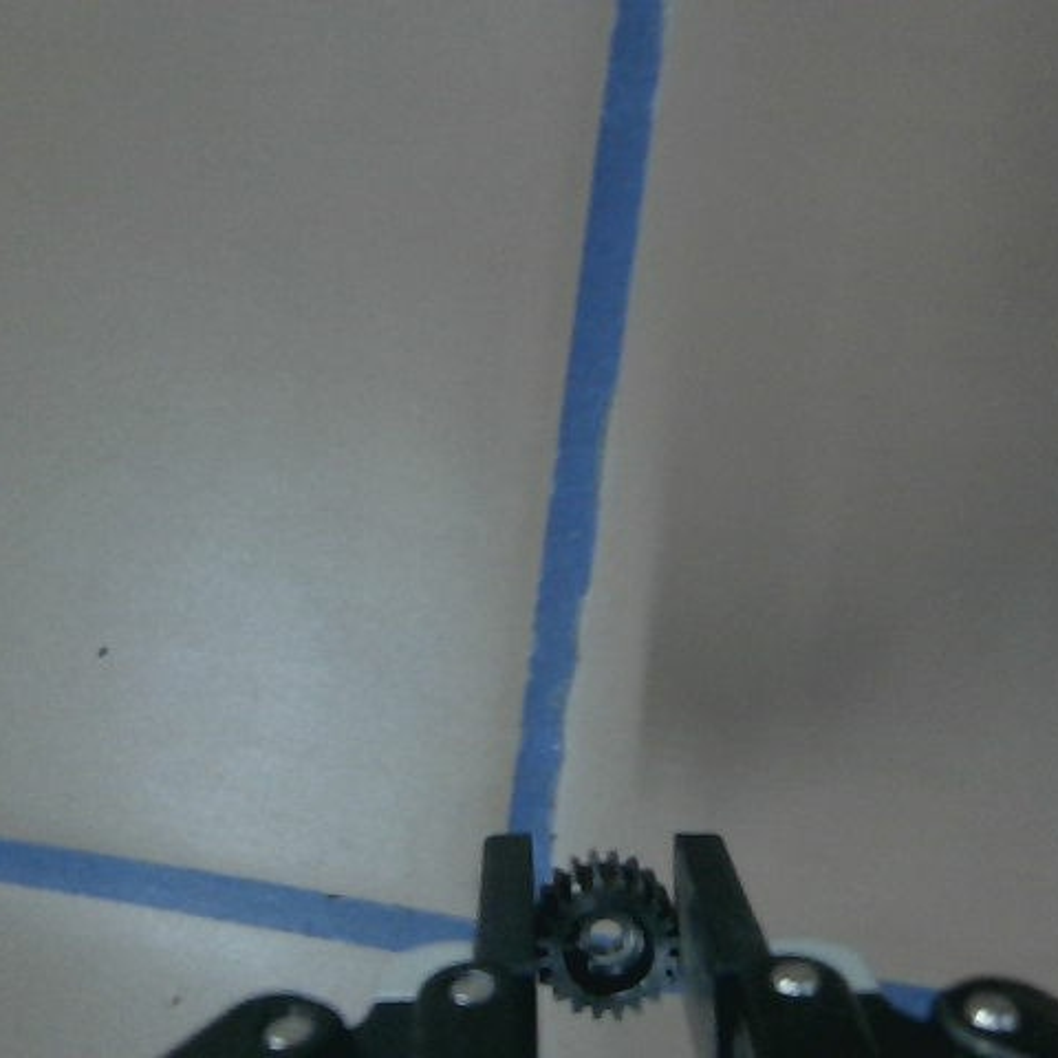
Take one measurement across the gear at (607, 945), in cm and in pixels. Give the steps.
Actual size ≈ 2.2 cm
Edge pixels: (607, 856), (607, 1010)
Size in pixels = 1010 - 856 = 154 px
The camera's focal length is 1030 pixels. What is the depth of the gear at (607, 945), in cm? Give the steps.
Distance = focal length × actual size / size in pixels = 1030 × 2.2 / 154 = 14.7 cm
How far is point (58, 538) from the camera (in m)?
0.211
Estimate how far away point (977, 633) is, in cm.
19.6
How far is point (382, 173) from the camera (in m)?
0.198
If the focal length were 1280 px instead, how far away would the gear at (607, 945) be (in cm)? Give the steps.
Distance = focal length × actual size / size in pixels = 1280 × 2.2 / 154 = 18.3 cm
